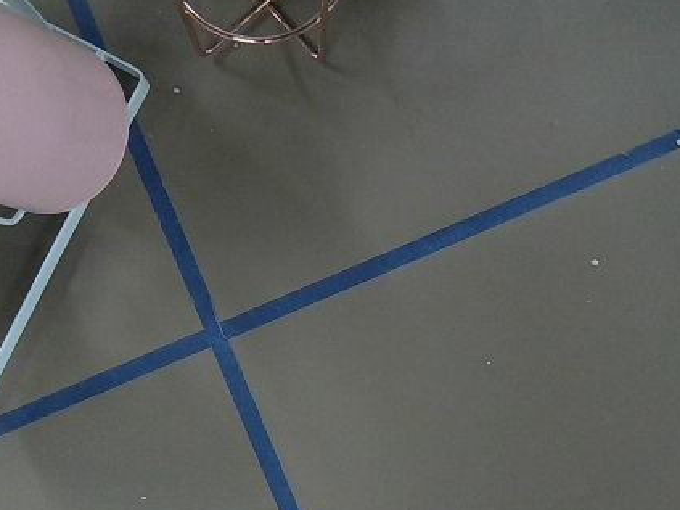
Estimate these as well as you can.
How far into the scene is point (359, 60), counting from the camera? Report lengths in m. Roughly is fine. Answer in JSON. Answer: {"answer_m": 0.40}
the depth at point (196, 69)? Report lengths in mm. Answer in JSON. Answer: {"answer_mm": 400}
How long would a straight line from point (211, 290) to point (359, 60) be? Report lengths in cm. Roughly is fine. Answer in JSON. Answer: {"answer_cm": 14}
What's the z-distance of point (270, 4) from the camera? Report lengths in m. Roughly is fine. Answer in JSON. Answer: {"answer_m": 0.40}
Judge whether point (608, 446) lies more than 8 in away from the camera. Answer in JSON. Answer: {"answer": true}
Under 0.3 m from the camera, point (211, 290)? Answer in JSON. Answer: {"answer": false}
